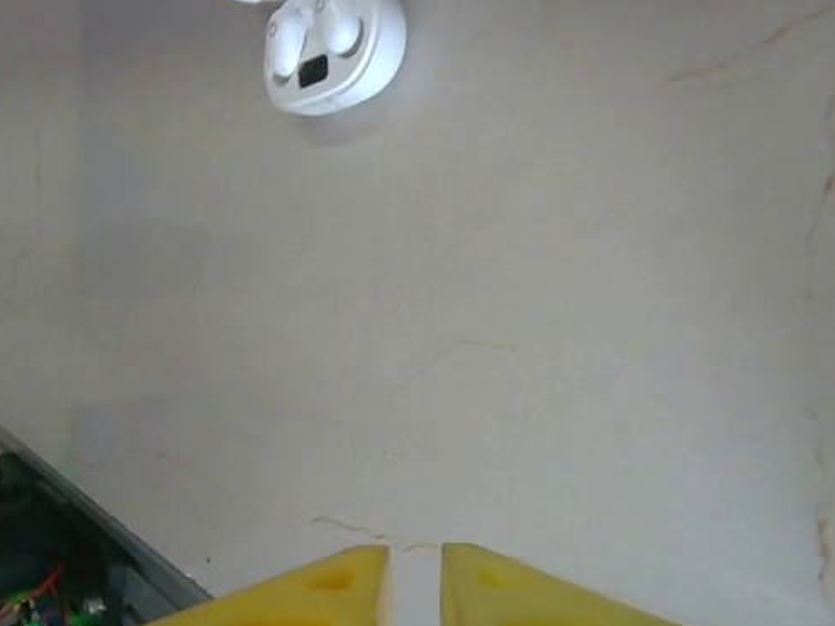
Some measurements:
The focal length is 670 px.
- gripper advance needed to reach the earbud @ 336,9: 16 cm
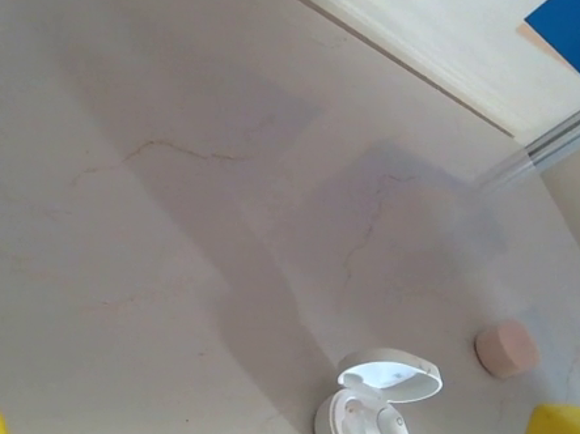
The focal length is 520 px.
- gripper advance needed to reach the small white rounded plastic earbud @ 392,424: 13 cm
